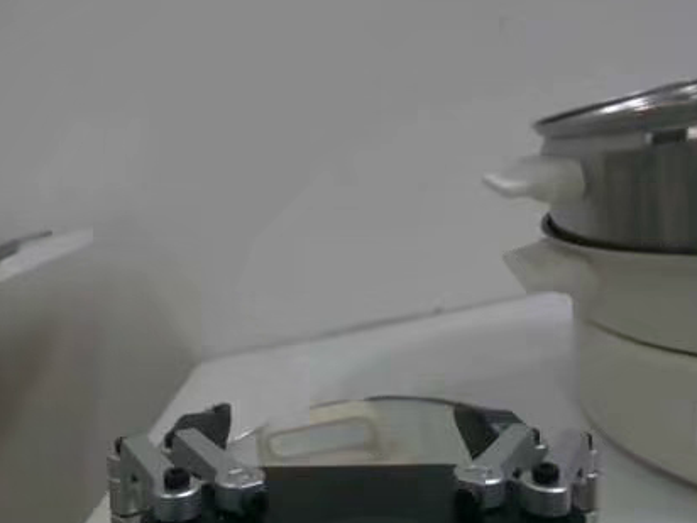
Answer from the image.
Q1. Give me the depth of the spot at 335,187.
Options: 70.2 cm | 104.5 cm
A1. 70.2 cm

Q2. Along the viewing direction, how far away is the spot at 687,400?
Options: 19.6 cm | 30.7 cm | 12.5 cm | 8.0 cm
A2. 30.7 cm

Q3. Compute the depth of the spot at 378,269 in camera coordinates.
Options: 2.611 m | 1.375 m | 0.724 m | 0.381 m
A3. 0.724 m

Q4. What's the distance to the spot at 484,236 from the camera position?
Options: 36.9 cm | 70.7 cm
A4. 70.7 cm

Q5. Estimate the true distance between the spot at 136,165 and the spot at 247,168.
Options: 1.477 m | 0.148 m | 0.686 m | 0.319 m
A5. 0.148 m

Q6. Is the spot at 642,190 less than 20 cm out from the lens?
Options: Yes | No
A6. No

